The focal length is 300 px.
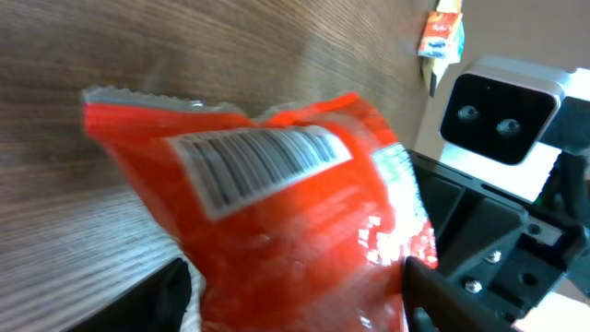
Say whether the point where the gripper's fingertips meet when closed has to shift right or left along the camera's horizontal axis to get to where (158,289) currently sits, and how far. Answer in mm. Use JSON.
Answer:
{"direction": "left", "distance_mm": 32}

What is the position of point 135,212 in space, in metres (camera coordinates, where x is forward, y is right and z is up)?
(0.136, -0.073, -0.021)

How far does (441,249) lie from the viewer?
0.452 feet

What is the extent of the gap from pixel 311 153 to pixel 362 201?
0.023 metres

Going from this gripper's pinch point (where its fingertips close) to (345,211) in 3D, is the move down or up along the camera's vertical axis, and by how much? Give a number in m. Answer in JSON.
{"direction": "up", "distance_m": 0.020}

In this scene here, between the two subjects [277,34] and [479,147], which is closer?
[479,147]

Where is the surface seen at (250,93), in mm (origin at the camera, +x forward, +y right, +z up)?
(180, -27, 44)

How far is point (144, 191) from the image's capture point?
0.276 feet

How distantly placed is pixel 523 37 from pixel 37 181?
0.899 m

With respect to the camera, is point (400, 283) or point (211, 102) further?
point (211, 102)

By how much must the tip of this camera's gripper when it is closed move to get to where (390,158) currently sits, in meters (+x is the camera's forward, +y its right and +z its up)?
(0.020, 0.038, 0.037)

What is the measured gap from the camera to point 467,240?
0.136m

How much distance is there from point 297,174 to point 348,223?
0.073 feet

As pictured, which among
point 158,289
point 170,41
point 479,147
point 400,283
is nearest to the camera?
point 158,289

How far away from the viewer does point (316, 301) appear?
0.082m

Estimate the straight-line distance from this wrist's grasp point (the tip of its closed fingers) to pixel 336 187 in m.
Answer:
0.030

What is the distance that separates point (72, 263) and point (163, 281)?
0.071 meters

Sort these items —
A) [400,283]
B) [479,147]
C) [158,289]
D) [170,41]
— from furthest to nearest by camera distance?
[479,147], [170,41], [400,283], [158,289]

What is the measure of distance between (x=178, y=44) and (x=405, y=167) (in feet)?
0.360

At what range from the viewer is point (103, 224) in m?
0.125

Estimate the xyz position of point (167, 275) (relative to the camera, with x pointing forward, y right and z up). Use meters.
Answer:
(0.079, -0.034, -0.029)

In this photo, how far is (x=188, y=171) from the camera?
8.2 centimetres

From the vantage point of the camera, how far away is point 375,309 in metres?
0.089

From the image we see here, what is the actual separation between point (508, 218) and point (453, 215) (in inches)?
0.92

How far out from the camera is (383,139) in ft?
0.395

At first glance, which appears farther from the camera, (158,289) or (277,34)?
(277,34)

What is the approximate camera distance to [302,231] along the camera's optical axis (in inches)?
3.41
